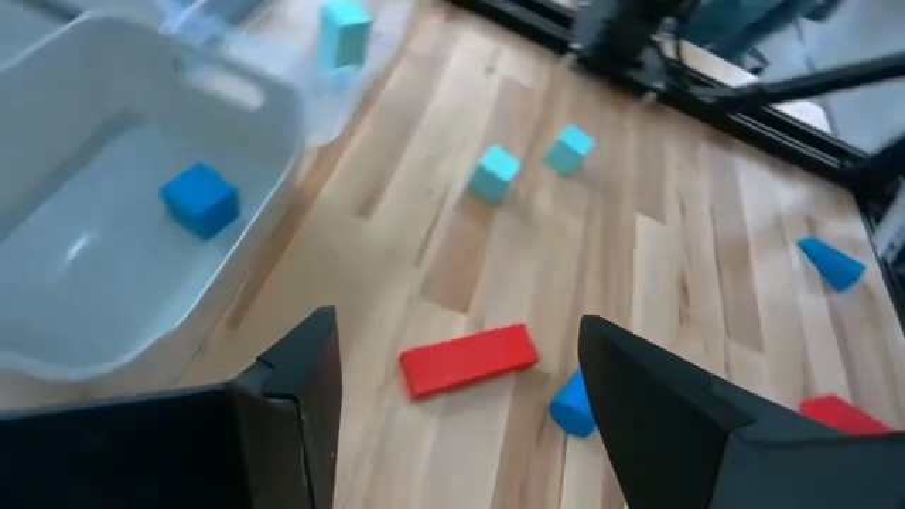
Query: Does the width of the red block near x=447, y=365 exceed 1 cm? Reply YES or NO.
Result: YES
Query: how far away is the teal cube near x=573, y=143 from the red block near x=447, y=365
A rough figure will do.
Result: Roughly 24 cm
